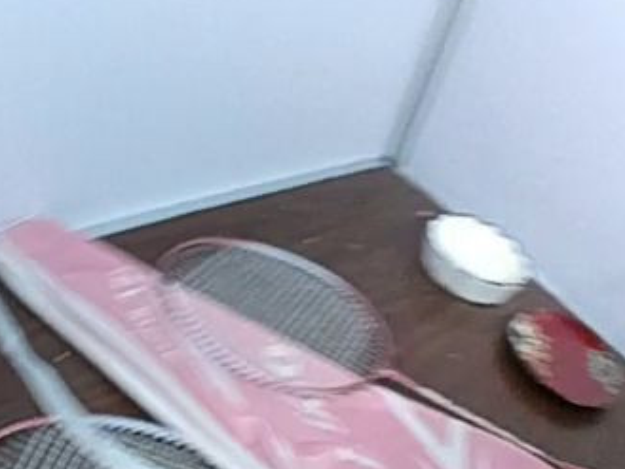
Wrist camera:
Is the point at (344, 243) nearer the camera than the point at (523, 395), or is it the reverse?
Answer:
The point at (523, 395).
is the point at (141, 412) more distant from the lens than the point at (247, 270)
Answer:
No.
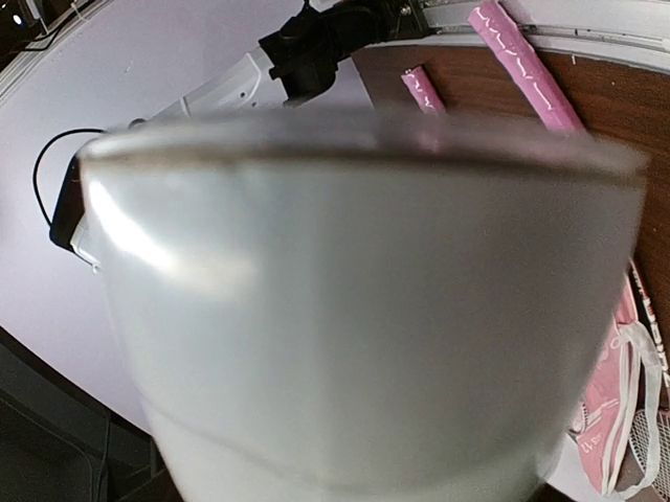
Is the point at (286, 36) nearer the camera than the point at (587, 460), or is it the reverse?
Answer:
The point at (286, 36).
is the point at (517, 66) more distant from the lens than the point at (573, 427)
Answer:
No.
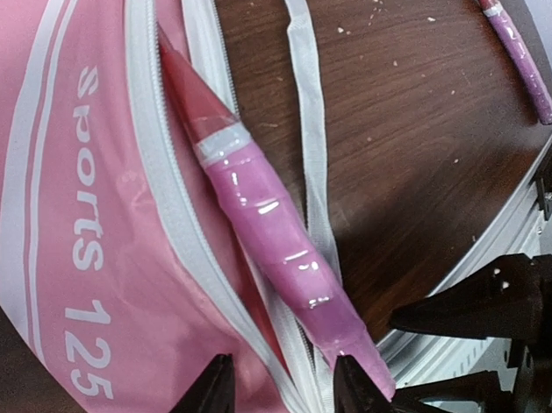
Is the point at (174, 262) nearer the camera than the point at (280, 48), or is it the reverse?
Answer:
The point at (174, 262).
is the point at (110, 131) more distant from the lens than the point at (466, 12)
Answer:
No.
